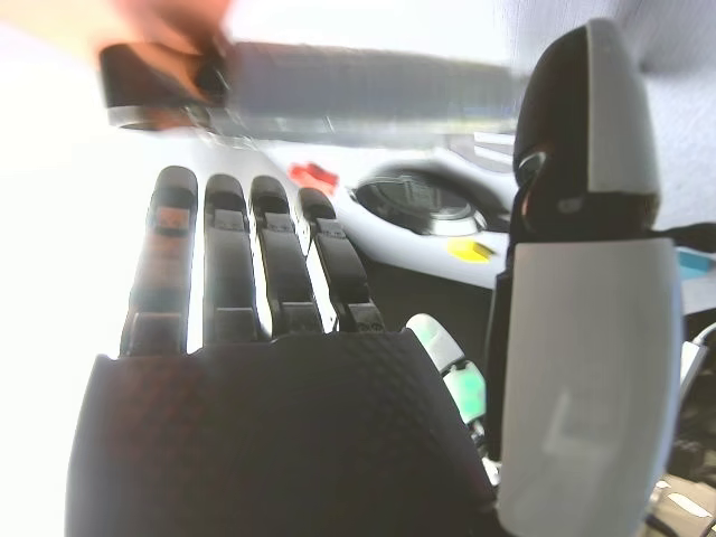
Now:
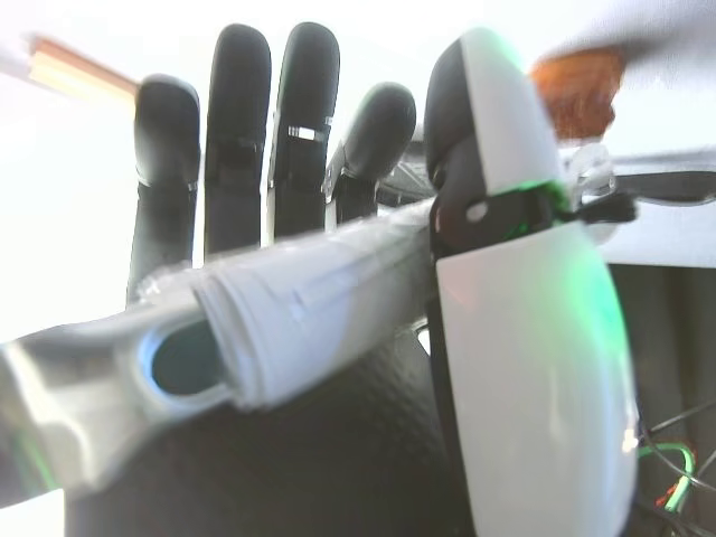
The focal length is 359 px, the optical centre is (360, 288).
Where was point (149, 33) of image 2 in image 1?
[307, 40]
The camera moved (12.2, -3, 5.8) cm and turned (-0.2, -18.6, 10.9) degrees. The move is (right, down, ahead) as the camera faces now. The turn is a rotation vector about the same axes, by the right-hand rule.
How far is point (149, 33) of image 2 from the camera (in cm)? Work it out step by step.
Same point in image 1: (307, 40)
Lens distortion: too large to triangulate
Estimated depth ≈ 18.0 cm
